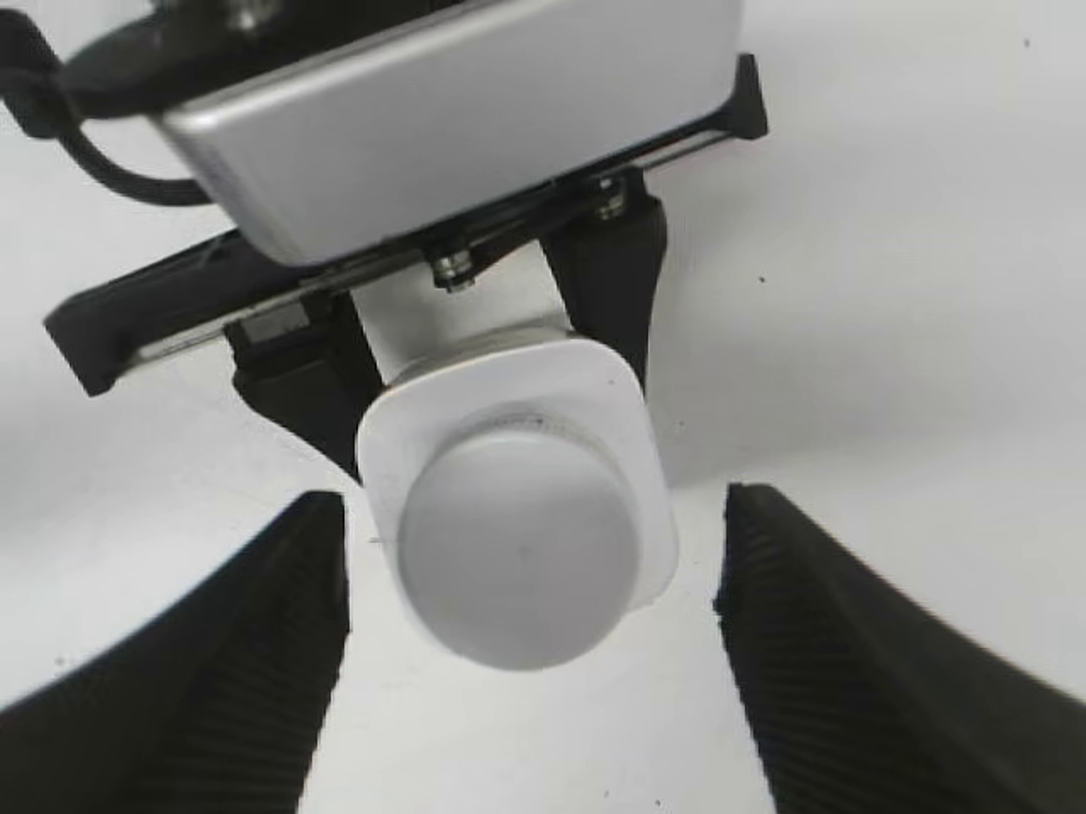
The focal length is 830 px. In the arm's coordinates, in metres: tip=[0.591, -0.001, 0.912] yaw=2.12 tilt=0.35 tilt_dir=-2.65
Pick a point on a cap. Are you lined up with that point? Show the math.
Cap: at (518, 560)
Where the gripper would land: (536, 530)
Error right in the picture ≈ -0.003 m
Error up in the picture ≈ -0.005 m
Picture right, in the arm's axes = (cos(yaw), sin(yaw)) = (cos(2.12), sin(2.12)) = (-0.522, 0.853)
Picture up, in the arm's axes = (-sin(yaw), cos(yaw)) = (-0.853, -0.522)
Move = error right × picture right + error up × picture up = -0.003 × (-0.522, 0.853) + (-0.005) × (-0.853, -0.522) = (0.006, 0.000) m
New position = tip + move = (0.591, -0.001) + (0.006, 0.000) = (0.597, -0.001) m
Length of the move = √(0.006² + 0.000²) = 0.006 m
Lined up (within 0.02 m)? 0.006 < 0.02, so yes
